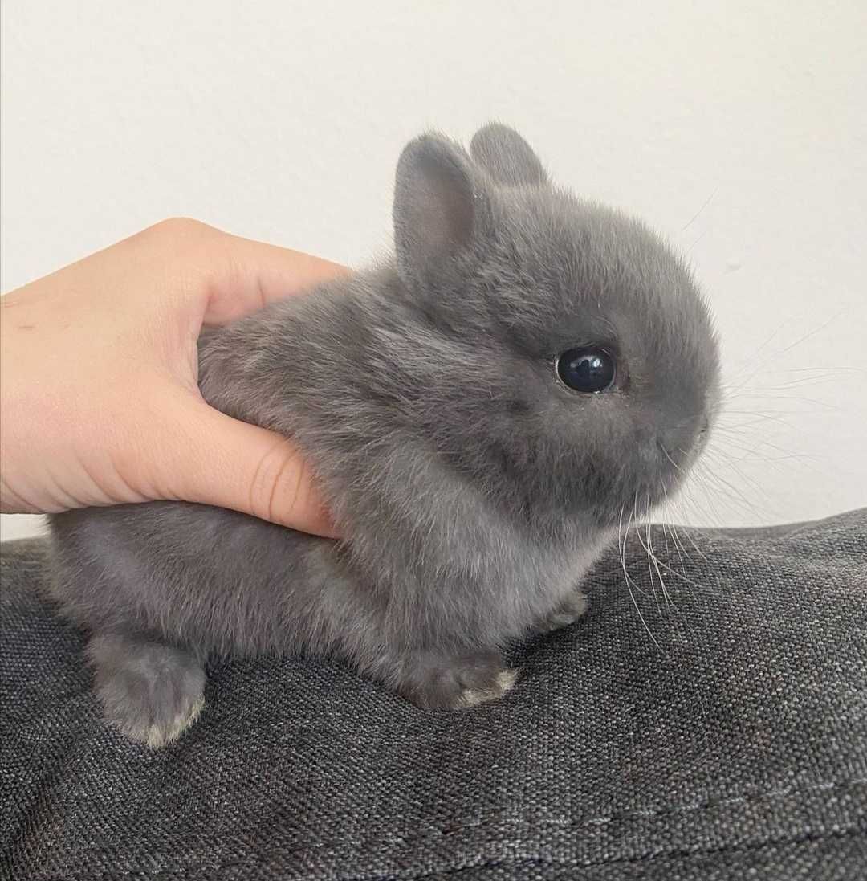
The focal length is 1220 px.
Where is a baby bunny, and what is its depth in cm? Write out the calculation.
Pixel: (416, 446)
Opposite edges: (103, 706), (664, 246)
Size in the image = √((664 − 103)² + (706 − 246)²) = 725 px
Actual size ≈ 15.5 cm
Distance = focal length × actual size / size in the image = 1220 × 15.5 / 725 = 26.1 cm
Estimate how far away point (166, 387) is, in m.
0.273
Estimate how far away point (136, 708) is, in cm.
27.1
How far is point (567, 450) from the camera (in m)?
0.249
